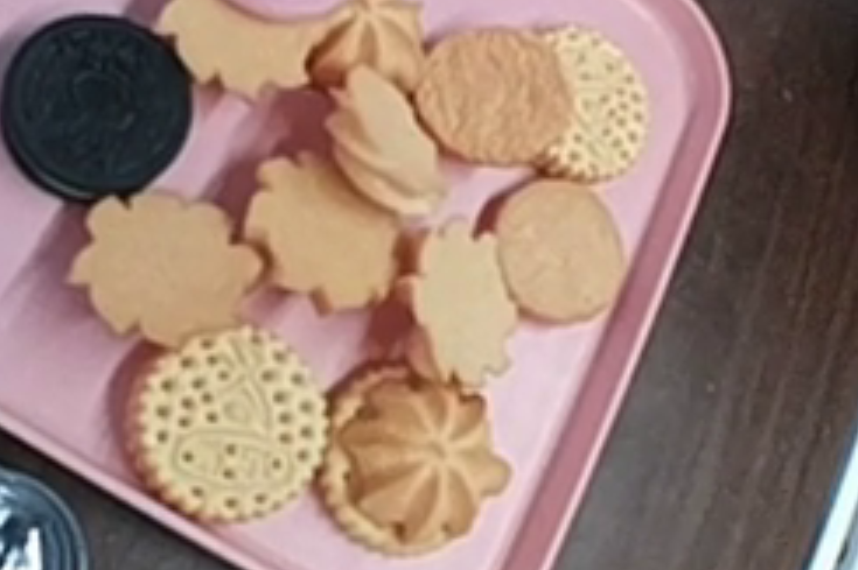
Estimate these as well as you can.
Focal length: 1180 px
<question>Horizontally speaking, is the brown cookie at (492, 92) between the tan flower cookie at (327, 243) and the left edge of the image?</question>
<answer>no</answer>
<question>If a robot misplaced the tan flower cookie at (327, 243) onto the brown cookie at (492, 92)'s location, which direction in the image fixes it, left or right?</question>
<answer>left</answer>
